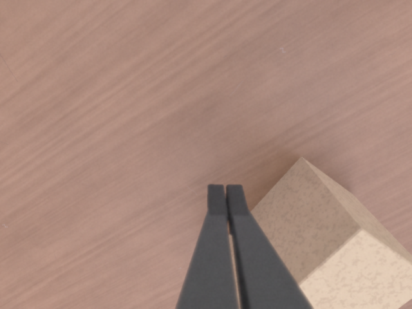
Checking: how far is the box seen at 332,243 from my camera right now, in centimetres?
The camera is 15.6 cm from the box seen at 332,243.
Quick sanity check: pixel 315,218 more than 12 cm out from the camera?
Yep
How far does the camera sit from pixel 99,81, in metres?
The camera is 0.211 m from pixel 99,81.
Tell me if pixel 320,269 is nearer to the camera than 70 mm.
Nope
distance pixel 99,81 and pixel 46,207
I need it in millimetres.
Roughly 127 mm in a straight line.
